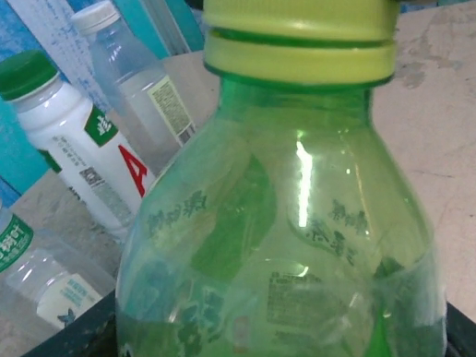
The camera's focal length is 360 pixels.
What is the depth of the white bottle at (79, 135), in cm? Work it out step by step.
Actual span: about 5.2 cm
Edges: (47, 163), (103, 116)
Span in pixels = sqrt((103 - 47)^2 + (163 - 116)^2) = 73 px
Distance = focal length * actual span / span in pixels = 360 * 5.2 / 73 = 25.6 cm
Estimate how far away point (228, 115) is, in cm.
6.3
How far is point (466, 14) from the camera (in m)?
0.507
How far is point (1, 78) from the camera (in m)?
0.234
